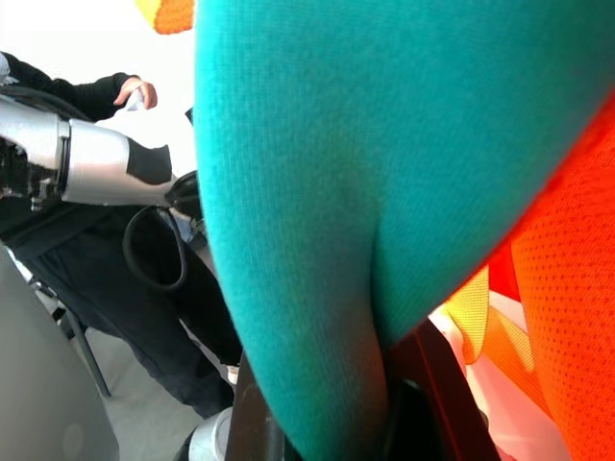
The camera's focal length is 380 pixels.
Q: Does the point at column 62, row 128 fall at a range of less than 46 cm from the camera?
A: yes
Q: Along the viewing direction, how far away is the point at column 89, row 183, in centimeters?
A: roughly 30.4 cm
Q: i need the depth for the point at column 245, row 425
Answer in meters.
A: roughly 0.060 m
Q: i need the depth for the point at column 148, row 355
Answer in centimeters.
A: roughly 82.1 cm
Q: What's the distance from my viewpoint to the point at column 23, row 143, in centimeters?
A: roughly 26.6 cm
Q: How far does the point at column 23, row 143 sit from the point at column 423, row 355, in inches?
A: roughly 12.1 in
